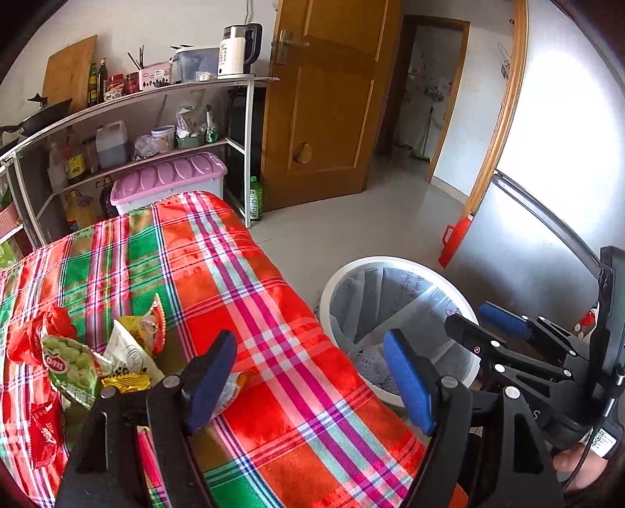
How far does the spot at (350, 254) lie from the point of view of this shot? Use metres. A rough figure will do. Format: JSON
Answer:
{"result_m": 1.13}
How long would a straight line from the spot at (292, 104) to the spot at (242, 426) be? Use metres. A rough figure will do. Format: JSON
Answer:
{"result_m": 1.19}
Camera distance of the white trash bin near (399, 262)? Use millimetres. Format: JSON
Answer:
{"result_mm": 368}
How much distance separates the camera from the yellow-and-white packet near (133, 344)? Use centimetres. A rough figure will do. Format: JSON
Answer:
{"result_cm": 14}
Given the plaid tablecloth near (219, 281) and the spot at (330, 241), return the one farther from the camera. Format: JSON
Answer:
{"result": "spot at (330, 241)"}
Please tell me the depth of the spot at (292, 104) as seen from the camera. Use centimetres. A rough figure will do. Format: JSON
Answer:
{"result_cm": 94}
